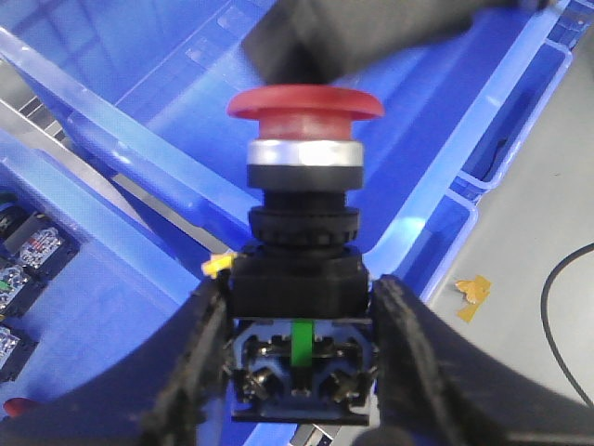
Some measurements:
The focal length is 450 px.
(1) The crate @ (140, 150) and the dark red domed cap @ (305, 104): which of them is farther from the lens?
Solution: the crate
(2) At what distance from the camera does the point at (107, 145) appear?
Solution: about 279 millimeters
(3) What's the camera depth reading for the point at (490, 121)?
Solution: about 270 millimeters
(4) depth of the point at (543, 195) relative to the point at (198, 352), how much more
Solution: about 1139 millimeters
(5) what's the gap in depth from the point at (122, 26) to the point at (492, 339)
Solution: about 666 millimeters
